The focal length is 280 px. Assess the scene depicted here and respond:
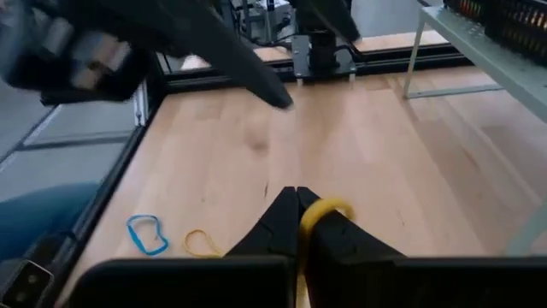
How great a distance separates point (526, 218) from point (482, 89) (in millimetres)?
278

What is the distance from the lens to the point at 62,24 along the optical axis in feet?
0.386

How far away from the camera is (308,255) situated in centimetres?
8.4

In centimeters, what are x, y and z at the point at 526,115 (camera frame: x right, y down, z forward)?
(40.2, -5.8, 43.5)

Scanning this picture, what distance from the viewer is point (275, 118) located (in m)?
0.506

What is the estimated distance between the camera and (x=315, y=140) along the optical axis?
0.451m

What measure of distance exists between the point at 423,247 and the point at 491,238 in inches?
2.97

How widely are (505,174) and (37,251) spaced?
582 mm

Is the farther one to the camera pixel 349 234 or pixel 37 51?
pixel 37 51

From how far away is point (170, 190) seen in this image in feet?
1.342

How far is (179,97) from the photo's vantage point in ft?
1.987

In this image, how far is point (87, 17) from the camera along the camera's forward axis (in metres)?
0.097

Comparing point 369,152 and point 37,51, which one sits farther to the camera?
point 369,152

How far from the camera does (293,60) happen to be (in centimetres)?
60.6

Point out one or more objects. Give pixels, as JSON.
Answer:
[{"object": "thin yellow rubber band", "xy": [324, 210]}]

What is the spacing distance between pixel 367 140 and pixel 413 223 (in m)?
0.152

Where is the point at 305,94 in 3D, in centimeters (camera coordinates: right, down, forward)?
(6.6, -11.6, 55.2)

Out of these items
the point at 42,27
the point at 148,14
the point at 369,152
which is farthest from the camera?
the point at 369,152
